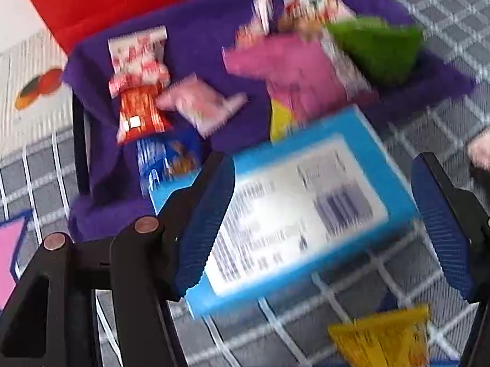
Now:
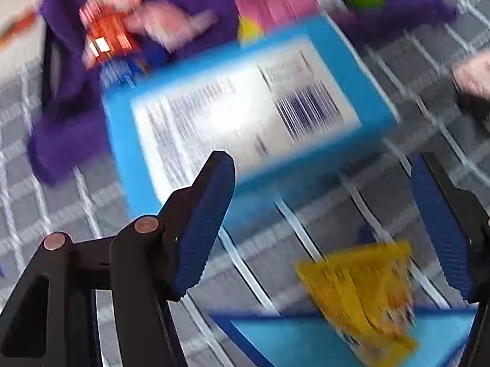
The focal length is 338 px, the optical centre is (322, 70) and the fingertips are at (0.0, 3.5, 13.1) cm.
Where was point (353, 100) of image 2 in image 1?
[381, 194]
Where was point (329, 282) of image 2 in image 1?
[358, 344]
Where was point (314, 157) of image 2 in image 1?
[348, 248]
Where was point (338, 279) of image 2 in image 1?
[367, 342]
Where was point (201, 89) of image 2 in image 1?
[244, 188]
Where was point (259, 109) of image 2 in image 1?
[299, 207]
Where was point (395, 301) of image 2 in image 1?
[416, 360]
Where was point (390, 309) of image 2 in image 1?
out of view
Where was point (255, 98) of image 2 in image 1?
[295, 196]
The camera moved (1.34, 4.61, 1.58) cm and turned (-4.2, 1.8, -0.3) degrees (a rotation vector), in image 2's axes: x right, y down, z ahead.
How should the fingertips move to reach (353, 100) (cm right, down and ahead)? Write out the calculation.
Match in image 1: (381, 194)
Lens distortion: too large to triangulate
Depth ≈ 18.6 cm
Right of the camera = (x − centre x) × depth / focal length = (353 − 322) × 18.6 / 338 = 1.7 cm
Down from the camera = (y − centre y) × depth / focal length = (100 − 70) × 18.6 / 338 = 1.7 cm
From the fingertips = (right, down, depth) − fingertips = (1.7, 1.7, 18.6) − (0.0, 3.5, 13.1) = (1.7, -1.8, 5.5) cm
Between the fingers? no
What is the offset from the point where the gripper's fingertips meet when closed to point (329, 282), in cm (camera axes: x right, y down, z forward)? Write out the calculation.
Match in image 1: (358, 344)
Lens distortion: too large to triangulate
Depth ≈ 15.5 cm
Right of the camera ≈ 0.4 cm
Down from the camera ≈ 11.3 cm
From the fingertips = (right, down, depth) − fingertips = (0.4, 11.3, 15.5) − (0.0, 3.5, 13.1) = (0.4, 7.8, 2.4) cm
Between the fingers? no
